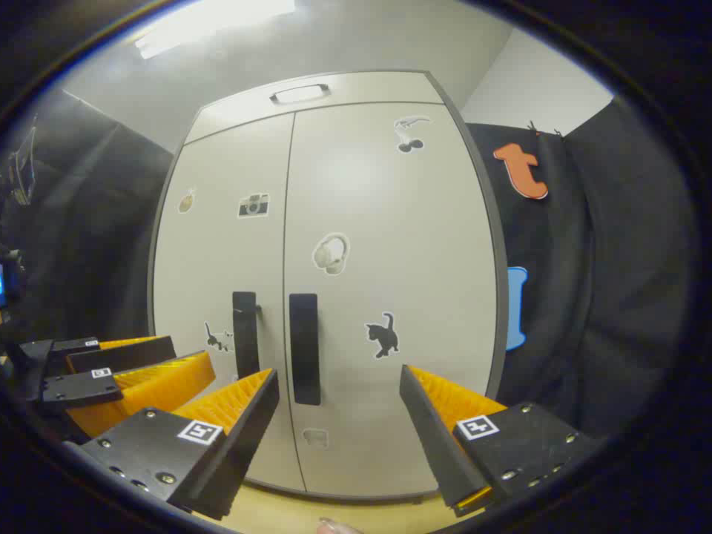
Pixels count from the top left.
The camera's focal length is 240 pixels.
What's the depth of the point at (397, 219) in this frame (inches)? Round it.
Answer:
10
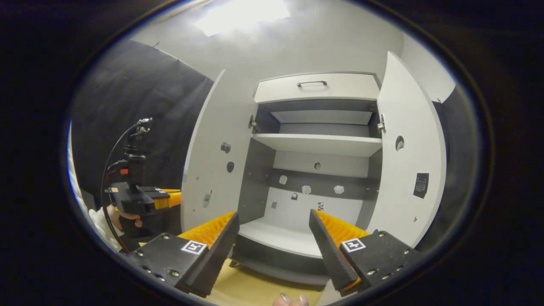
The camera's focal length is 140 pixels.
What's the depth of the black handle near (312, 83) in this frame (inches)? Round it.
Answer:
17
